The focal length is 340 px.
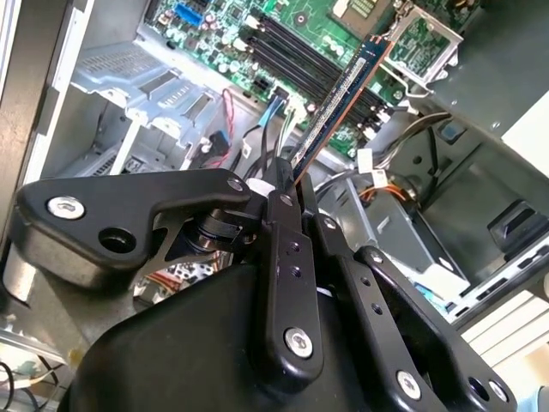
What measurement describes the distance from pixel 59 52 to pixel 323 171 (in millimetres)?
274

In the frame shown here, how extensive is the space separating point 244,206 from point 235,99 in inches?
10.32

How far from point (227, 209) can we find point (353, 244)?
0.20 m

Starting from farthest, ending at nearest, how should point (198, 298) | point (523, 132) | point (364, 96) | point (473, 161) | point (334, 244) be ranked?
point (473, 161) → point (364, 96) → point (523, 132) → point (334, 244) → point (198, 298)

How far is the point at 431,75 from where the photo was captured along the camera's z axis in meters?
0.30

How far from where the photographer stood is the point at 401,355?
0.07 meters

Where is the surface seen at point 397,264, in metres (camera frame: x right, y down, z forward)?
(0.092, 0.044, 0.250)

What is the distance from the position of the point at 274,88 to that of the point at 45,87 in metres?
0.20

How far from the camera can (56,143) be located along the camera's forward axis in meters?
0.27

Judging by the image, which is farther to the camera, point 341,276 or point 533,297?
point 533,297

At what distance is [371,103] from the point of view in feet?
1.09

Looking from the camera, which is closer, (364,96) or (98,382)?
(98,382)

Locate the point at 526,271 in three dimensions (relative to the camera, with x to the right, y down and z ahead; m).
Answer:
(0.187, 0.049, 0.248)

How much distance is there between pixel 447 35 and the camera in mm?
290

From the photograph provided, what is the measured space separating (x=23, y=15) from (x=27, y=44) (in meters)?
0.01

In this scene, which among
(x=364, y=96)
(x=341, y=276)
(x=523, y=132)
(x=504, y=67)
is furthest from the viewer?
(x=364, y=96)

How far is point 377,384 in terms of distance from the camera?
67 mm

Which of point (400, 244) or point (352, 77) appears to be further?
point (400, 244)

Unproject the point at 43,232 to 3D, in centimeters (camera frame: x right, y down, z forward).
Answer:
(-4.2, 0.5, 6.2)

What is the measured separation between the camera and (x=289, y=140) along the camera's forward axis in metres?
0.37

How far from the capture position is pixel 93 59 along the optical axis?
0.23m

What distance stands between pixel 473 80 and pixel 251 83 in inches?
7.48

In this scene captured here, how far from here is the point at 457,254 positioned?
1.023 feet
